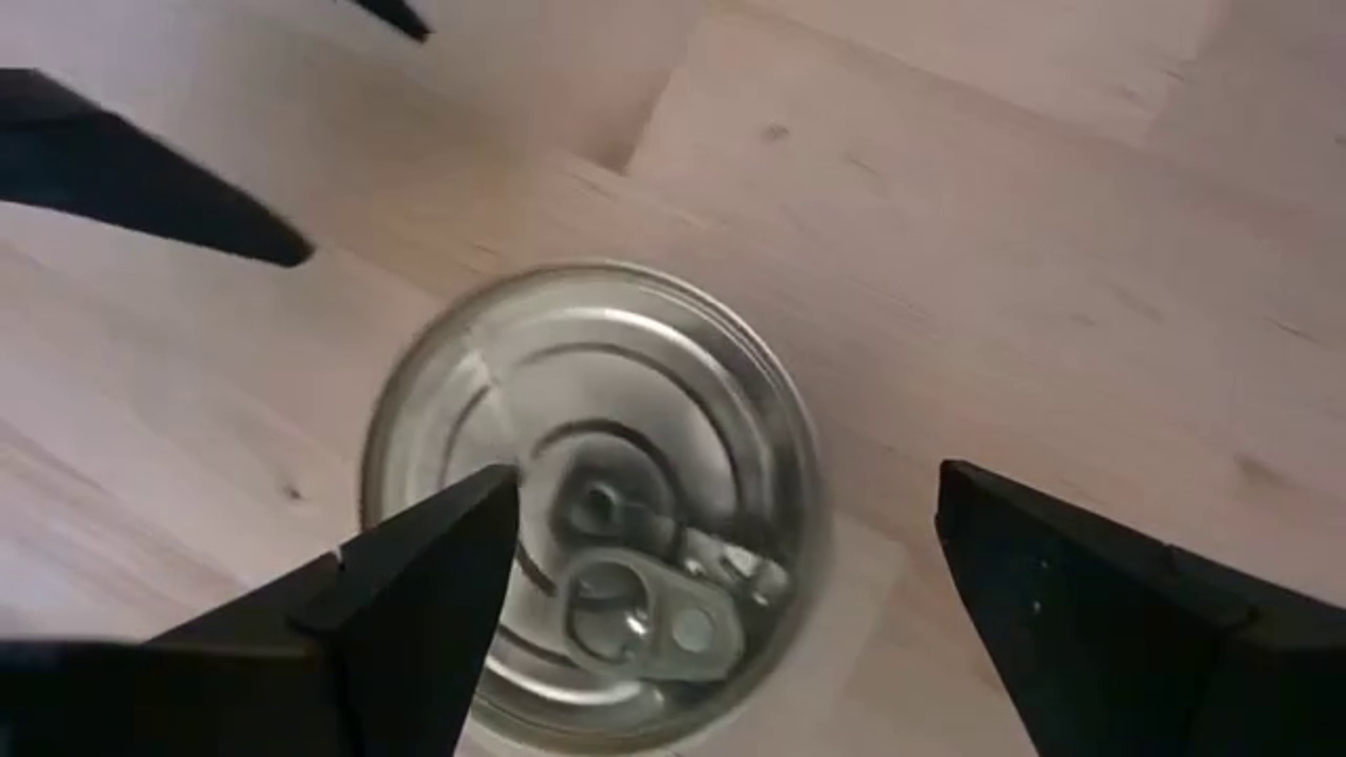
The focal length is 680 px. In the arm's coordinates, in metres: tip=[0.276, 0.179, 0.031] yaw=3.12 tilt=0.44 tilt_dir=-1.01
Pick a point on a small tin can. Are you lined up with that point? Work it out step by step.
Small tin can: pixel (594, 501)
Spot straight below the gripper: (738, 488)
Gap right in the image ~ -0.026 m
Gap up in the image ~ -0.004 m
Image right, in the arm's axes = (cos(yaw), sin(yaw)) = (cos(3.12), sin(3.12)) = (-1.000, 0.022)
Image up, in the arm's axes = (-sin(yaw), cos(yaw)) = (-0.022, -1.000)
Move = gap right * image right + gap up * image up = -0.026 * (-1.000, 0.022) + (-0.004) * (-0.022, -1.000) = (0.026, 0.003) m
New position = tip + move = (0.276, 0.179) + (0.026, 0.003) = (0.302, 0.182) m
Length of the move = sqrt(0.026**2 + 0.003**2) = 0.026 m
Lined up (within 0.02 m)? 0.026 >= 0.02, so no
